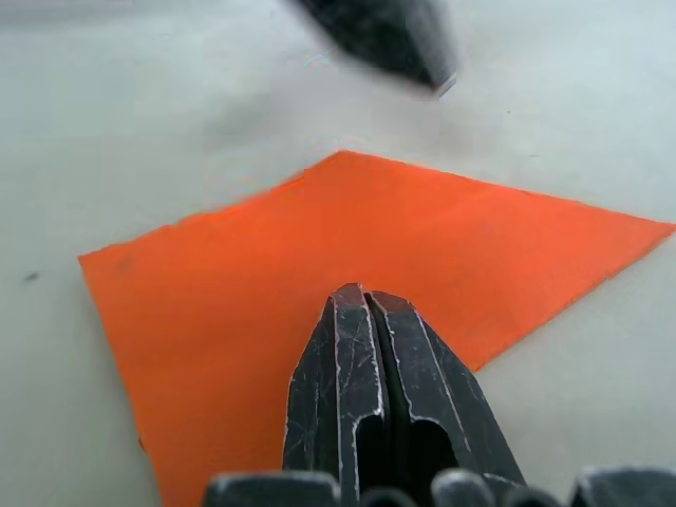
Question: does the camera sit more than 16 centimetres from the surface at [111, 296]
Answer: nope

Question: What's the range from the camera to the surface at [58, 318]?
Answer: 10 centimetres

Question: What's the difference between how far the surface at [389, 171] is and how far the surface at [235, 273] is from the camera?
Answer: 2 centimetres

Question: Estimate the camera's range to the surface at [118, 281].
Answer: 11 centimetres

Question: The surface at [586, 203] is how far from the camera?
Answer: 13 centimetres

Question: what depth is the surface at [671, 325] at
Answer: 10 centimetres

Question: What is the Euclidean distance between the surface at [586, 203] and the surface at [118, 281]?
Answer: 14 centimetres

